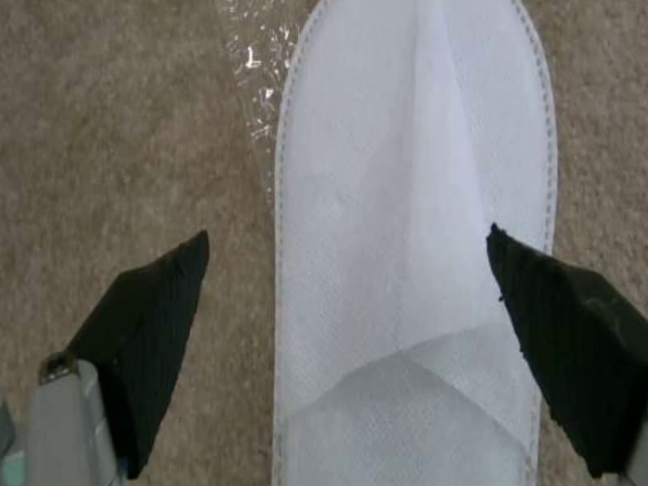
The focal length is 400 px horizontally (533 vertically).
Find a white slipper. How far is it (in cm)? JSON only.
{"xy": [417, 137], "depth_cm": 16.5}
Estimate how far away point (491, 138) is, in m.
0.161
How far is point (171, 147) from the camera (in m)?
0.192
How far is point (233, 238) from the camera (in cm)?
17.9
